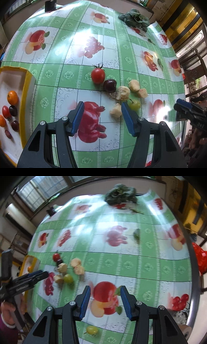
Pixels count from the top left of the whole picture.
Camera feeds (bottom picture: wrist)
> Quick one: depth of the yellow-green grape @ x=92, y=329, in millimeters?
About 140 millimeters.
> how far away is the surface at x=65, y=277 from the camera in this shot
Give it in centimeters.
About 19.9 centimeters.
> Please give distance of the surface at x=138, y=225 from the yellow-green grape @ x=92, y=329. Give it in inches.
About 13.0 inches.
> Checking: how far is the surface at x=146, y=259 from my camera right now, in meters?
About 0.182 meters.
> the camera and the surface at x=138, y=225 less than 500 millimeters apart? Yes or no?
Yes.
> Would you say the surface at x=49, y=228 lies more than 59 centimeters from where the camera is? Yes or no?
No.
